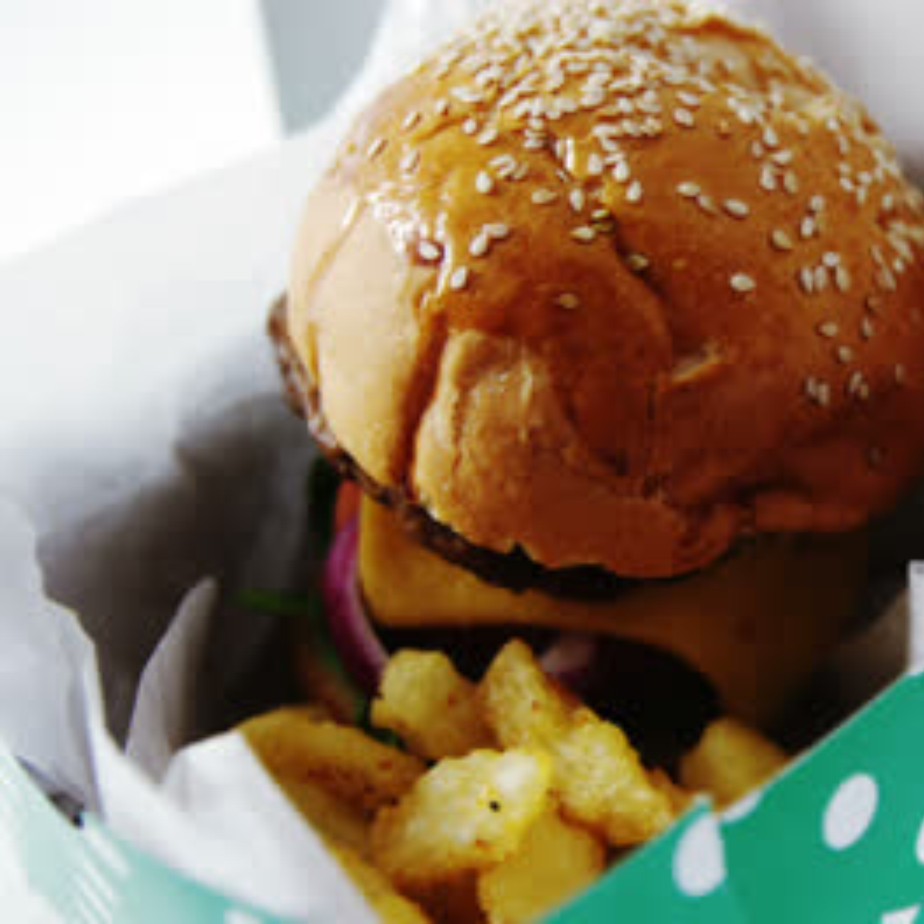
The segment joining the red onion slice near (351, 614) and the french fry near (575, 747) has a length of 8 centimetres.
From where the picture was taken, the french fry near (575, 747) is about 38 centimetres away.
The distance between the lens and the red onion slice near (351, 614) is 45 centimetres.
